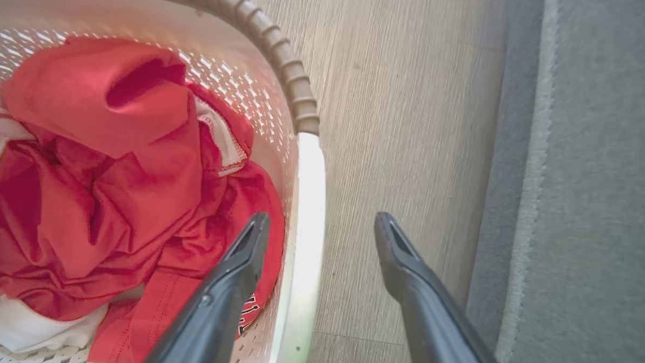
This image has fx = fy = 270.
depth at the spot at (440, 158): 261 mm
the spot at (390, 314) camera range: 258 mm
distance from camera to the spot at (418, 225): 258 mm
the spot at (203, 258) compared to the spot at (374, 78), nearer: the spot at (203, 258)
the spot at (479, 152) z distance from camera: 261 mm
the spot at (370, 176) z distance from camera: 261 mm
